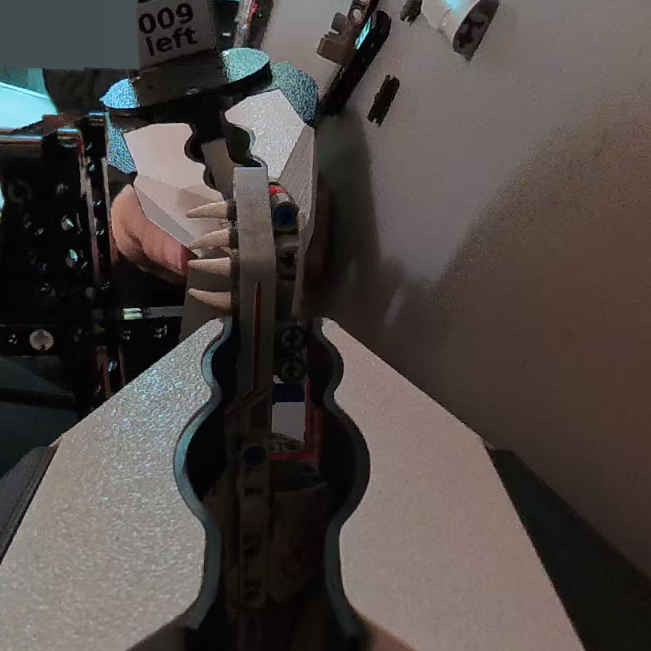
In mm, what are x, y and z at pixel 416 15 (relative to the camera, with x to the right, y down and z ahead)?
(29, -104, 234)

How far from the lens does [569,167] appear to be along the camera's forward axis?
13.1 cm

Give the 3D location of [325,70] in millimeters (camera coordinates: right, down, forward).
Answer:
(-3, -130, 352)

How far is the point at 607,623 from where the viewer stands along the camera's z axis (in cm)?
7.0

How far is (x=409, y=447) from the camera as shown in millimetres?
94

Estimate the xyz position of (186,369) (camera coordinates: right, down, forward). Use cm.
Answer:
(-2.5, 0.8, 11.0)

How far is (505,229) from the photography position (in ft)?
0.479

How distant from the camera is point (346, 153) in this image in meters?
0.280

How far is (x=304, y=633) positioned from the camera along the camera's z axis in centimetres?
19.5

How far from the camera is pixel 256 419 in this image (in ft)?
0.484

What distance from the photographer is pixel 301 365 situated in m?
0.147

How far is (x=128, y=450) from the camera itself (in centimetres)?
9.0
